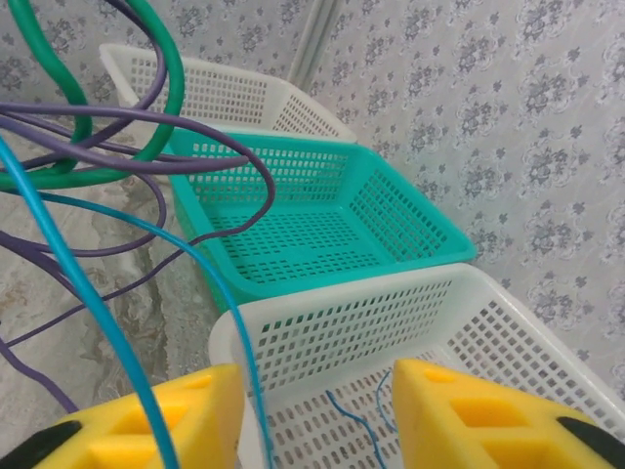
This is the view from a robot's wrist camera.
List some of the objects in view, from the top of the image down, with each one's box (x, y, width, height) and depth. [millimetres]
1. white plastic basket: [100, 44, 256, 99]; 706 mm
2. teal plastic basket: [170, 129, 307, 175]; 630 mm
3. white plastic basket: [209, 264, 416, 205]; 354 mm
4. purple cable: [0, 338, 79, 75]; 278 mm

